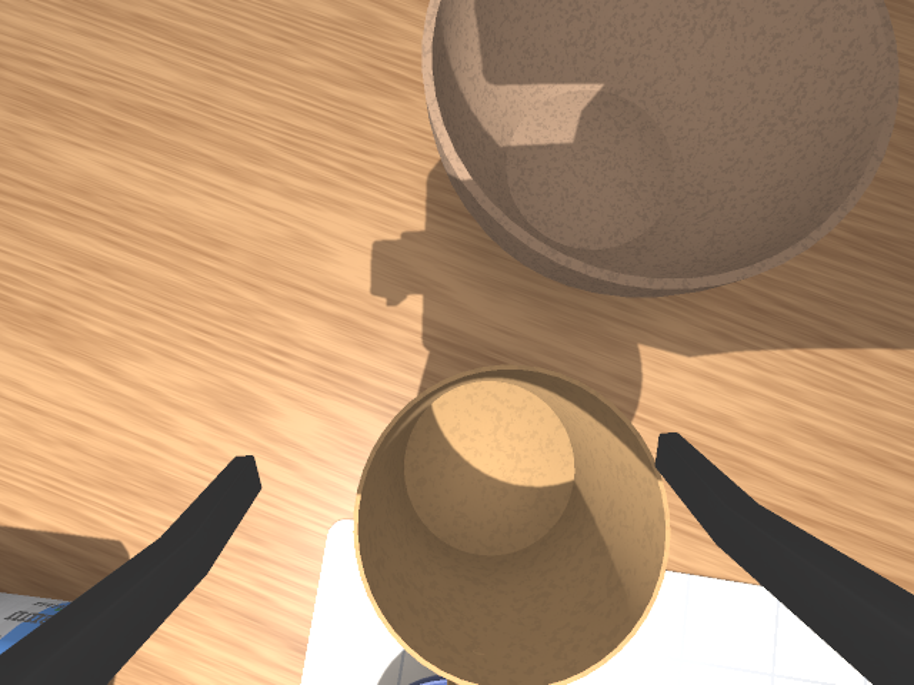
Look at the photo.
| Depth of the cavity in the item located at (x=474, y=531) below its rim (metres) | 0.084 |
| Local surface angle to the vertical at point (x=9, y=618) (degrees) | 7 |
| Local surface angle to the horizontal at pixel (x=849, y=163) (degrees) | 87 |
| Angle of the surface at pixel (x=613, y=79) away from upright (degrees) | 45 |
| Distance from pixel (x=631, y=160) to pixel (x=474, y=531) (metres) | 0.214 |
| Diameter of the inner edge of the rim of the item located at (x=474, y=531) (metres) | 0.092 |
